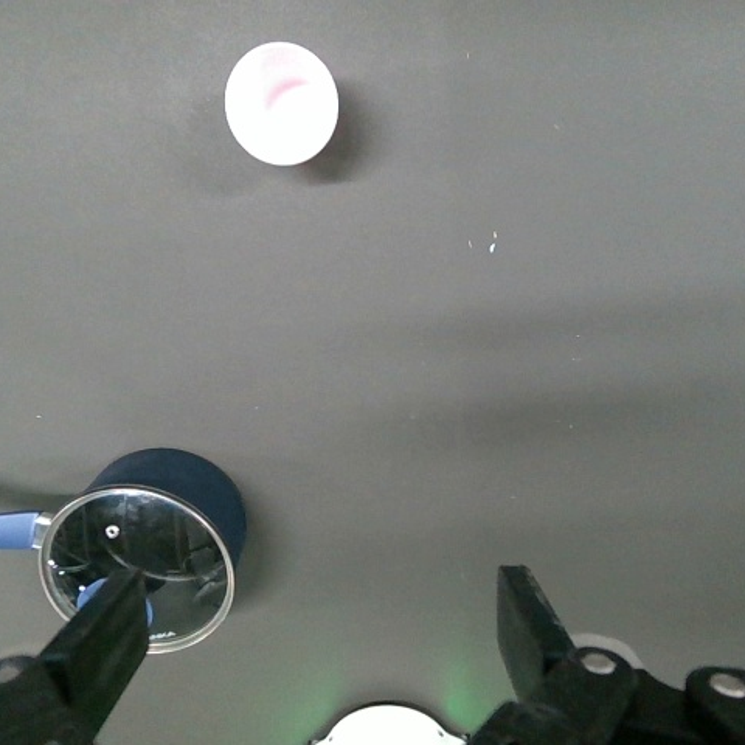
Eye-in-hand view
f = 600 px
Q: With a left-right mirroring error, which side of the gripper would the cup show up on in the camera image, right or left?
Options: right | left
A: right
Q: If the gripper shifted slightly right, as seen from its camera, would its distance to the cup become smaller or larger?
Options: larger | smaller
A: larger
